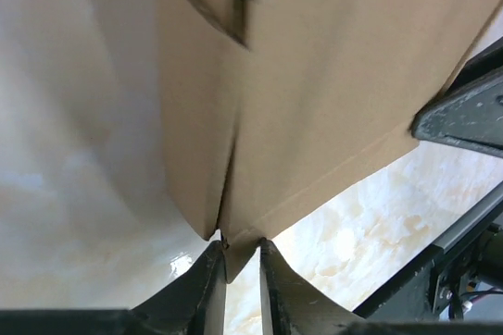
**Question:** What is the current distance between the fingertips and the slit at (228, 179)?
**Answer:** 4.3 centimeters

